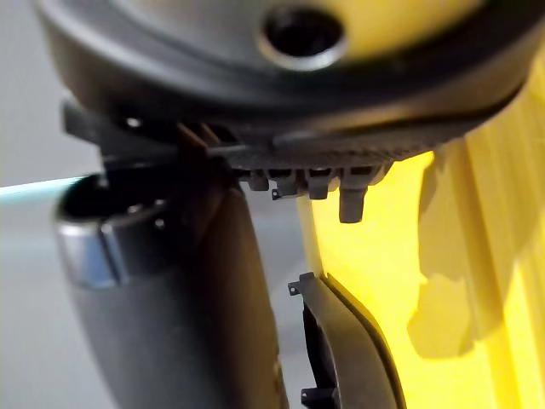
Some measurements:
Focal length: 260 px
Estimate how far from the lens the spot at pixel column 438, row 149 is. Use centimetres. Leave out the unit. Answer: 9.8
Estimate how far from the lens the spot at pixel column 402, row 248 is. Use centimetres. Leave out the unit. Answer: 13.4
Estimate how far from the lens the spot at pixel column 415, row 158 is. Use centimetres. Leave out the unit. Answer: 11.5
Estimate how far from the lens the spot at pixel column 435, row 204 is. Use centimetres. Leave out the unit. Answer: 10.5
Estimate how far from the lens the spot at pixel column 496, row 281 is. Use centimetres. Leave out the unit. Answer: 8.7
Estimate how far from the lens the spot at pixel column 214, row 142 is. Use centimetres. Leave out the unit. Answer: 6.1
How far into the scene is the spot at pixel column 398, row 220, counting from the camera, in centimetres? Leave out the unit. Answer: 13.3
